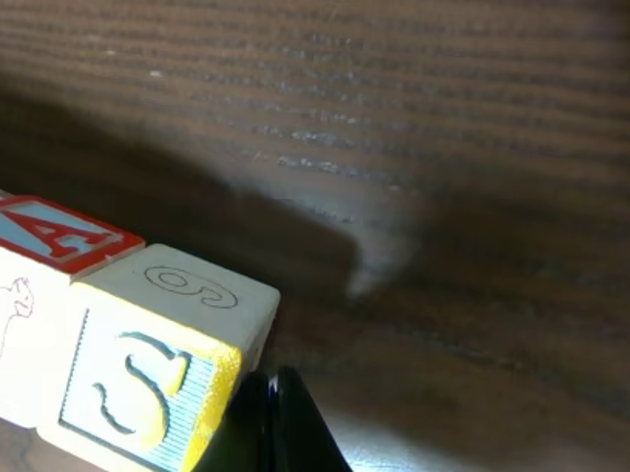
How far is the spot at (396, 355) from me, looking through this camera?
Answer:
The camera is 4.0 inches from the spot at (396, 355).
the depth at the spot at (508, 344)?
Answer:
The camera is 3.8 inches from the spot at (508, 344).
What's the camera depth reading for the spot at (592, 176)?
Answer:
About 3.6 inches.
How much depth separates the spot at (111, 391) from the spot at (125, 192)?
Answer:
It's 1.2 inches farther away.
At what distance from the camera does the spot at (496, 316) appear?
Answer:
Its depth is about 3.8 inches.
How much distance separates the camera from the spot at (371, 147)?
Answer:
It's 3.9 inches away.
